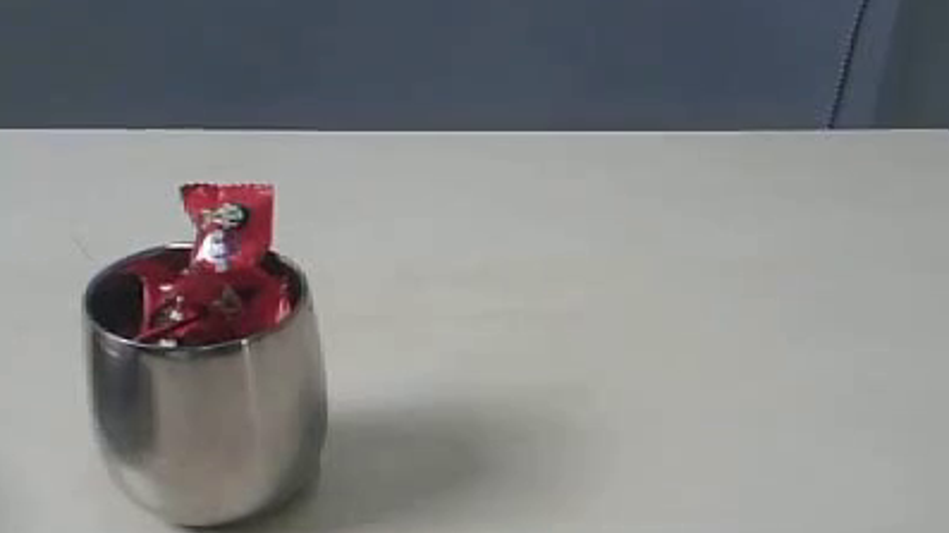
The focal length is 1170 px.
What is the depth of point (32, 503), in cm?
39.4
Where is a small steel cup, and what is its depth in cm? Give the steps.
Pixel: (209, 433)
Endpoints: (92, 393), (323, 374)
Apparent span = √((323 − 92)² + (393 − 374)²) = 232 px
Actual span ≈ 6.9 cm
Depth = focal length × actual span ÷ apparent span = 1170 × 6.9 ÷ 232 = 34.8 cm
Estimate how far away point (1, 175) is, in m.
0.59
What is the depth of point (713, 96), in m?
1.06
